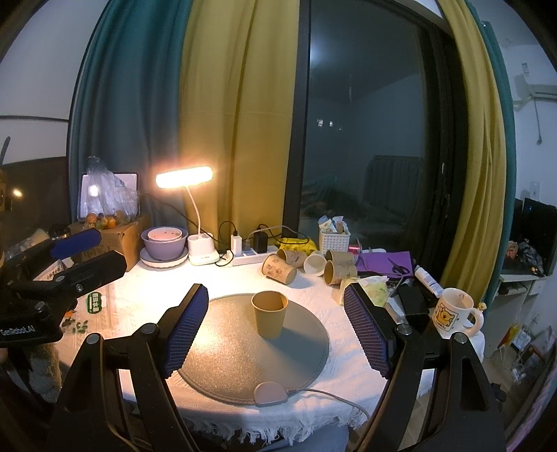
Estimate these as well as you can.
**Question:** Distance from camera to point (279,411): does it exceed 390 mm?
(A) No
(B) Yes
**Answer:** (A) No

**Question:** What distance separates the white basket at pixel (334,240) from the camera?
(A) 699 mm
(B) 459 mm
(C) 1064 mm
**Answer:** (A) 699 mm

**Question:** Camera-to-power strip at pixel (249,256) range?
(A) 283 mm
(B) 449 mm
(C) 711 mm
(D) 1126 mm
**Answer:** (C) 711 mm

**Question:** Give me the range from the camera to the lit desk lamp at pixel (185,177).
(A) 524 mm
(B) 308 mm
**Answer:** (A) 524 mm

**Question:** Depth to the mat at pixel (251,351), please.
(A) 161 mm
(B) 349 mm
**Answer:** (B) 349 mm

